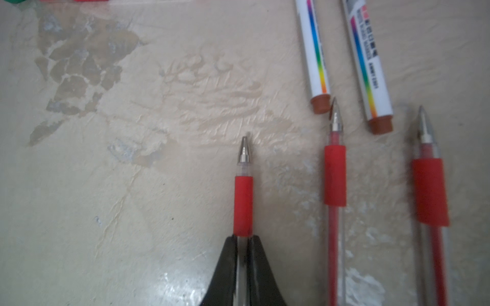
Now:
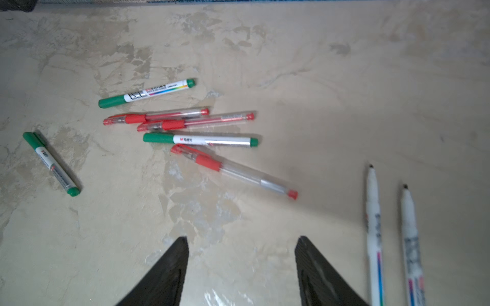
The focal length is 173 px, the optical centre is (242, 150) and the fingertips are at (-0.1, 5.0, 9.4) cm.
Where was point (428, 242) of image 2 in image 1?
out of view
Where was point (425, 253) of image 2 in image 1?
out of view
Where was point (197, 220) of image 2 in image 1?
[87, 68]
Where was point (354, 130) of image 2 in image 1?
out of view
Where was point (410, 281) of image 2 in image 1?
[352, 19]
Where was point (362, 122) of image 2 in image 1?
out of view
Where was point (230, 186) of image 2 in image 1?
[122, 14]
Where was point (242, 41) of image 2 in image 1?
out of view
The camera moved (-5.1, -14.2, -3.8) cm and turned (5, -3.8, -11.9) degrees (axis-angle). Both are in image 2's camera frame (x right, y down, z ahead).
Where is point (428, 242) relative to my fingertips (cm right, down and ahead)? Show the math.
In image 1: out of view, so can't triangulate
Depth ≈ 14.5 cm
Right of the camera ≈ 15.7 cm
Down from the camera ≈ 7.3 cm
Offset = (right, down, depth) − fingertips = (15.7, 7.3, 14.5) − (-0.1, 5.0, 9.4) = (15.8, 2.3, 5.1) cm
Between the fingers? no
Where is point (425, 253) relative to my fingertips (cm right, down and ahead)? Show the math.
In image 1: out of view, so can't triangulate
Depth ≈ 14.3 cm
Right of the camera ≈ 15.2 cm
Down from the camera ≈ 8.0 cm
Offset = (right, down, depth) − fingertips = (15.2, 8.0, 14.3) − (-0.1, 5.0, 9.4) = (15.3, 3.0, 4.9) cm
Between the fingers? no
